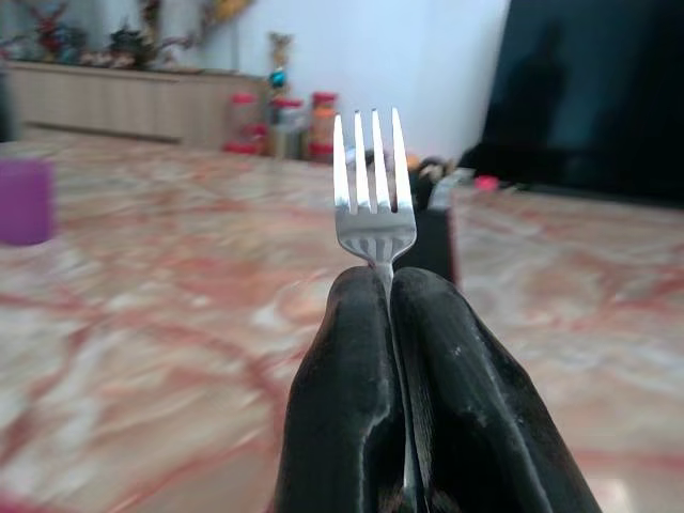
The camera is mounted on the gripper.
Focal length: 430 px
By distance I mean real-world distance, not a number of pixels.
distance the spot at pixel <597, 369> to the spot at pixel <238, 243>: 39.0 cm
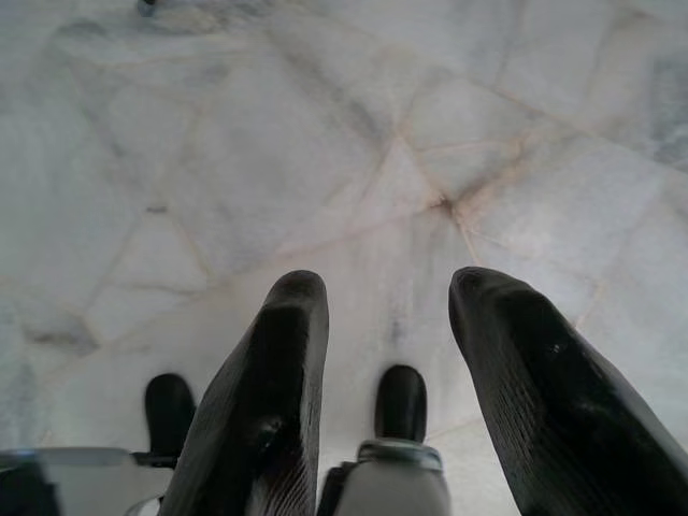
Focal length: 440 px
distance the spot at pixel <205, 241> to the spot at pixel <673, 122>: 79.4 cm
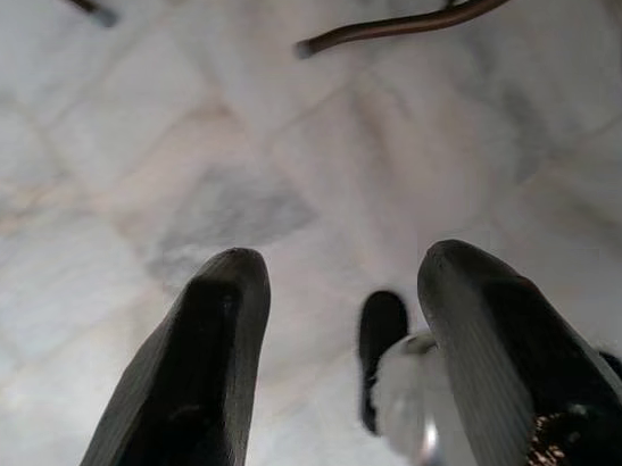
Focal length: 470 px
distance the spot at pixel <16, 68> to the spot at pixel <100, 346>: 52.0 cm
